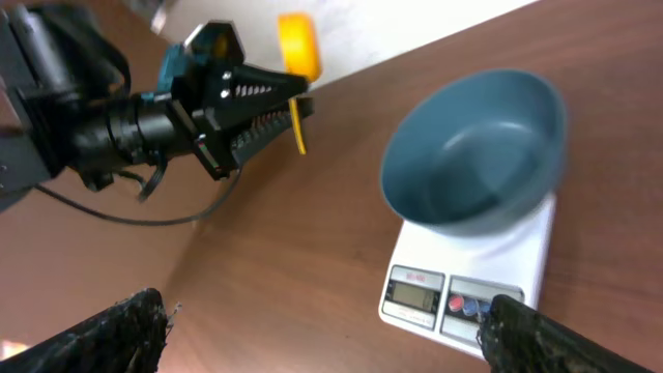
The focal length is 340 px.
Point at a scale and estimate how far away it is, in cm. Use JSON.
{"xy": [450, 273], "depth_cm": 32.8}
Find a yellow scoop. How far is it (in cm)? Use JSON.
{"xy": [297, 41], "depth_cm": 25.4}
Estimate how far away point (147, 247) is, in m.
0.90
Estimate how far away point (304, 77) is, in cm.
25.0
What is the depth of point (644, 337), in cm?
23.2
